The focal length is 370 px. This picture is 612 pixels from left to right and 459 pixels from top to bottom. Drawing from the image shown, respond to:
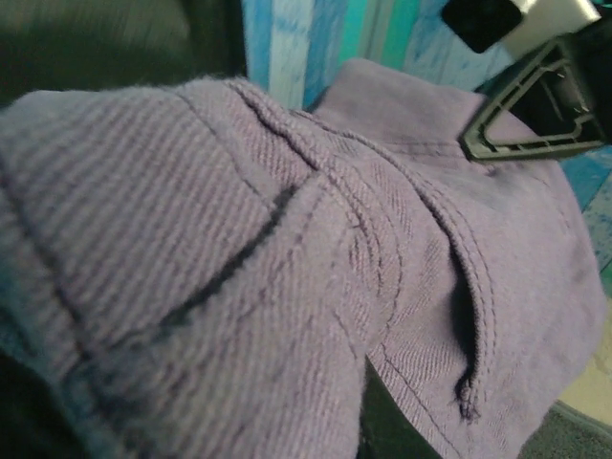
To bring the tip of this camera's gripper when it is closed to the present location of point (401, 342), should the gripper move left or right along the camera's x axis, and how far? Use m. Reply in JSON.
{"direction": "right", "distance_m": 0.025}

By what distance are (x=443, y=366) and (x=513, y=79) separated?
6.65 inches

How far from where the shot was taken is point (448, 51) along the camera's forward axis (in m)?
0.678

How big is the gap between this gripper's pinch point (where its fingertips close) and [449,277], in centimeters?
4.8

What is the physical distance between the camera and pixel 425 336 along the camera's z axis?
0.352ft

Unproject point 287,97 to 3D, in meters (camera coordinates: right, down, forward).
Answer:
(-0.035, -0.229, 0.641)

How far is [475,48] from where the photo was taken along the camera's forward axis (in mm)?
246

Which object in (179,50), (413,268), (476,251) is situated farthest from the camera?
(179,50)

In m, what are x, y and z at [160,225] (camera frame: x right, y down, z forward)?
(-0.022, -0.001, 0.055)

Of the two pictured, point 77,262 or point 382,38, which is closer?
point 77,262

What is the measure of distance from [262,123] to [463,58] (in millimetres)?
718

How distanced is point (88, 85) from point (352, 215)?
12.34 inches

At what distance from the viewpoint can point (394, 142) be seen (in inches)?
7.81

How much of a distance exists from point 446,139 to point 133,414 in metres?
0.192

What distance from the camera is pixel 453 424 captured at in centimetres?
11.0

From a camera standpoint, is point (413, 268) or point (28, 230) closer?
point (28, 230)

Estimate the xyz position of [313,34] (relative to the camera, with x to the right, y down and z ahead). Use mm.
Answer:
(9, -326, 621)

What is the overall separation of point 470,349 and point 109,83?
13.34 inches

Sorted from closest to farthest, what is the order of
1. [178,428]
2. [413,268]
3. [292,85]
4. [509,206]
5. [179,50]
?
[178,428], [413,268], [509,206], [179,50], [292,85]

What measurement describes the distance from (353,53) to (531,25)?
0.568 metres

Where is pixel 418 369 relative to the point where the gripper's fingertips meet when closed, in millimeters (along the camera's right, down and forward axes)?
(30, 6, 8)

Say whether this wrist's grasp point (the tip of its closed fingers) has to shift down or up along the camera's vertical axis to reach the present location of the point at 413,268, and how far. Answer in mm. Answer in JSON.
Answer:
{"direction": "up", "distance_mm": 23}

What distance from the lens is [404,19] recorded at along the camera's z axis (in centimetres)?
70.3

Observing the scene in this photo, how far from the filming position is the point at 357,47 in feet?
2.426

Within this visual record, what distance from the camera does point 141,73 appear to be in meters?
0.335

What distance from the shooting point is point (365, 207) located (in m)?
0.083
